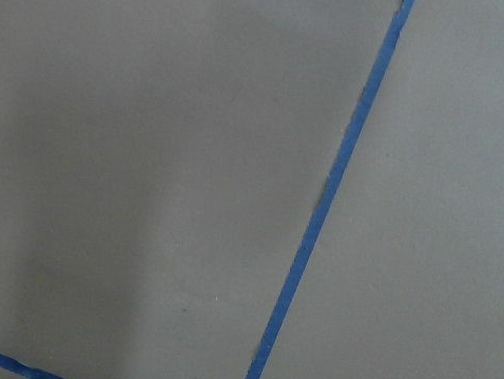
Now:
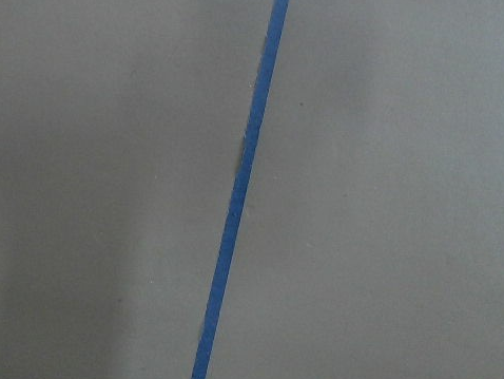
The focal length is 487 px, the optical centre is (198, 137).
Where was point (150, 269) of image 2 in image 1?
[218, 286]
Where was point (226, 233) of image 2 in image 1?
[294, 264]
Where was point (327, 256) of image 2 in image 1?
[386, 301]
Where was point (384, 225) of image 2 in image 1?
[444, 282]
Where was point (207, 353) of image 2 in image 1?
[257, 372]
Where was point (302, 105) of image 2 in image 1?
[387, 156]
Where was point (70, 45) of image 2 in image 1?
[179, 64]
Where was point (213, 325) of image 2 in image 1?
[268, 348]
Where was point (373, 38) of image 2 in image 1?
[465, 105]
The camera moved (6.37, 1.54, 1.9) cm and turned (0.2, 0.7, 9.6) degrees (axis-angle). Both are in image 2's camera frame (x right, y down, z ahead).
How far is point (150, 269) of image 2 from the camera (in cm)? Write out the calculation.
Same point in image 1: (218, 286)
Lens distortion: small
With the camera's turn undone = (218, 286) rotated by (-0.2, -0.7, -9.6) degrees = (237, 283)
Disparity in x = 237 - 150 = 87 px
Pixels from centre = 237 - 198 = 39 px
Depth = (focal length * move right - pixels from centre * move ahead) / disparity = (487 * 6.37 - 39 * 1.9) / 87 = (3102.19 - 74.1) / 87 = 3028.09 / 87 = 34.8 cm
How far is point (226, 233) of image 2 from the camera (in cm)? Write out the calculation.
Same point in image 1: (294, 264)
Lens distortion: small
With the camera's turn undone = (294, 264) rotated by (-0.2, -0.7, -9.6) degrees = (308, 248)
Disparity in x = 308 - 226 = 82 px
Pixels from centre = 308 - 198 = 110 px
Depth = (focal length * move right - pixels from centre * move ahead) / disparity = (487 * 6.37 - 110 * 1.9) / 82 = (3102.19 - 209) / 82 = 2893.19 / 82 = 35.3 cm
